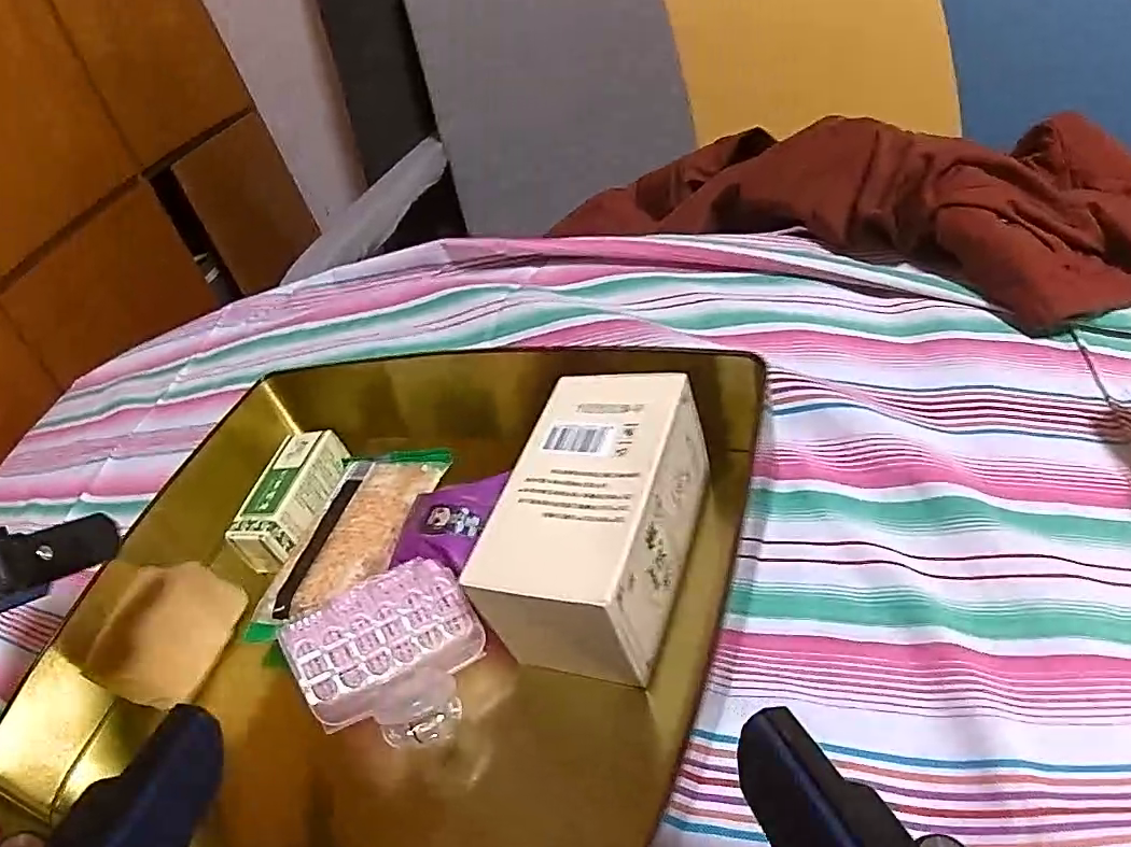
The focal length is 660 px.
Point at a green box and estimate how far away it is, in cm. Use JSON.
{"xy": [288, 493], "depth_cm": 30.1}
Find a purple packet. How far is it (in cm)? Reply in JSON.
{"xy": [455, 516], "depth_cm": 24.6}
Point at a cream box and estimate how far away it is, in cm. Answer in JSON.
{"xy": [595, 522], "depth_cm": 19.1}
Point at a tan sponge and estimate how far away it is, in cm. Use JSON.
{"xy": [164, 630], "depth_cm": 27.1}
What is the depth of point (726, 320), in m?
0.321
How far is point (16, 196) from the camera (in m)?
0.704
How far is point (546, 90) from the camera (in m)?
0.773
